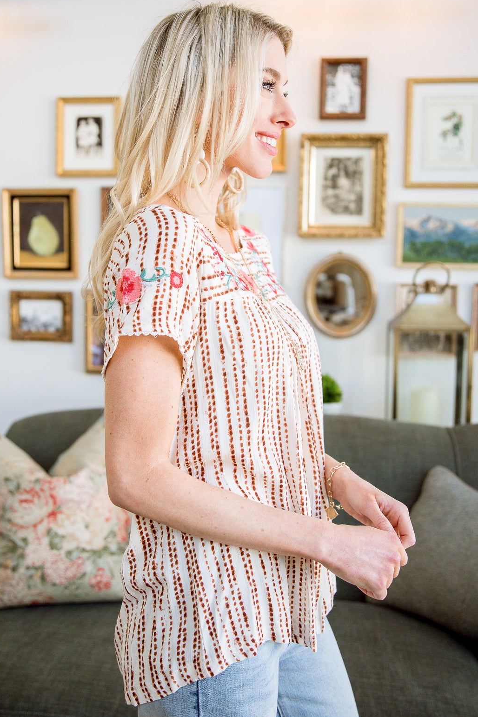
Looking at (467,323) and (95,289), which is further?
(467,323)

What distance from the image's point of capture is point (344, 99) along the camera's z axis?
224cm

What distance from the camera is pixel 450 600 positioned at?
1559 mm

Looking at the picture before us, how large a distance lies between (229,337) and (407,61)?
1916 millimetres

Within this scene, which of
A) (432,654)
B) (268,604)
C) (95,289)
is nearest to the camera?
(268,604)

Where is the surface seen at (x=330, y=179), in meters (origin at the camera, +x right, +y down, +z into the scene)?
(0.34, -0.67, 2.28)

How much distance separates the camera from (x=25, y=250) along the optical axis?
2.43 m

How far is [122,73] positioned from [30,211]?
642mm

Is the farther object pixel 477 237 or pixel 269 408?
pixel 477 237

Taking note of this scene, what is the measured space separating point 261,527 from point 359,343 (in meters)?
1.68

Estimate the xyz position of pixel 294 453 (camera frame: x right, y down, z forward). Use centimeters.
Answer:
(8, 13, 84)

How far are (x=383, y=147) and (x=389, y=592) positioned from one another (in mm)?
1524

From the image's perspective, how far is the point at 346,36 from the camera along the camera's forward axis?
224cm

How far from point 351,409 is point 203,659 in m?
1.68

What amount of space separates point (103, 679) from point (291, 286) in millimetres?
1480

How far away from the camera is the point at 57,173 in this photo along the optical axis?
7.82 ft

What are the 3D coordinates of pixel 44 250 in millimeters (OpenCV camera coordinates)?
(-776, -431, 2426)

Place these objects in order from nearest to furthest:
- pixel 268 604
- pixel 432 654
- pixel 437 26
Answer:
1. pixel 268 604
2. pixel 432 654
3. pixel 437 26

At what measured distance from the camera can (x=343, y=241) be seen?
2.30 m

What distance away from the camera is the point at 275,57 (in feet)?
2.90

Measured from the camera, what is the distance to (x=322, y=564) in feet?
2.34

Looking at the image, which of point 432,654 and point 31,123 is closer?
point 432,654

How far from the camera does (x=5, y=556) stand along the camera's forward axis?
1694 millimetres
